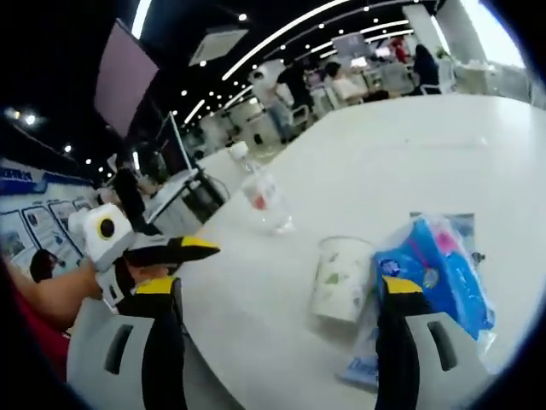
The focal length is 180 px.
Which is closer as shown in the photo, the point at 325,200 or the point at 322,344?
the point at 322,344

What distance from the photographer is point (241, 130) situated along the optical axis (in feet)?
15.649

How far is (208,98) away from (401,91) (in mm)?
4693

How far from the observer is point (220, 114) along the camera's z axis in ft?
14.850

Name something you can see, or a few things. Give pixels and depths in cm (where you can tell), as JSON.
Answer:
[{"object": "cup", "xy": [341, 278], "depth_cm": 14.6}, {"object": "bottle", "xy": [265, 201], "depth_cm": 29.3}, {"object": "packet", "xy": [439, 273]}]

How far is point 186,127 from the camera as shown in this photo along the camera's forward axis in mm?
4425

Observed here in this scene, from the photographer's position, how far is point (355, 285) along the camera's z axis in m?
0.140

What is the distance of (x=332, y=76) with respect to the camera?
1.896 meters

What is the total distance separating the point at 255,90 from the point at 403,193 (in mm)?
3637

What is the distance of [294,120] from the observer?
2.745 m

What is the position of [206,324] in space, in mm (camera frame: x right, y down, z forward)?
(-115, 202, 231)

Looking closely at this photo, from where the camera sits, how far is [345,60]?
7.366 ft

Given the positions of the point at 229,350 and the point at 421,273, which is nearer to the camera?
the point at 421,273

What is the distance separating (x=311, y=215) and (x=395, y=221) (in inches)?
6.13

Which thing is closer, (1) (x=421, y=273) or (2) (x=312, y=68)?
(1) (x=421, y=273)

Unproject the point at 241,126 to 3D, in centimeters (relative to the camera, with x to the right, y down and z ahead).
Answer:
(-98.0, -209.3, 473.7)

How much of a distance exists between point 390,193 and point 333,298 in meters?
0.221

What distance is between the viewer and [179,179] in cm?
66.8
